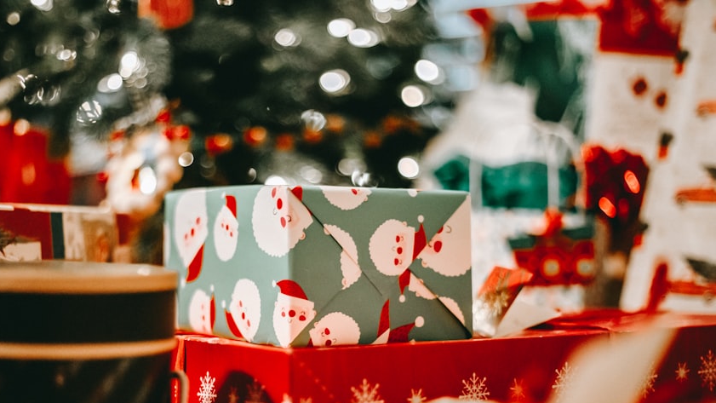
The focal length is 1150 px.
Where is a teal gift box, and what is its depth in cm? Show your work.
Position in the image: (322, 264)
Edges: (163, 256), (470, 269)
Size in the image = sqrt((470 - 163)^2 + (269 - 256)^2) = 307 px
Actual size: about 24.3 cm
Depth = focal length * actual size / size in the image = 1150 * 24.3 / 307 = 91.0 cm
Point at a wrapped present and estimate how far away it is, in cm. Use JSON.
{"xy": [334, 398], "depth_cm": 85.1}
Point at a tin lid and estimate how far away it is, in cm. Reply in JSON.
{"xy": [45, 309], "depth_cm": 69.9}
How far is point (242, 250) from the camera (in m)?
0.91
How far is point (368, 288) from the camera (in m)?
0.90
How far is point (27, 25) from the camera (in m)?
1.31
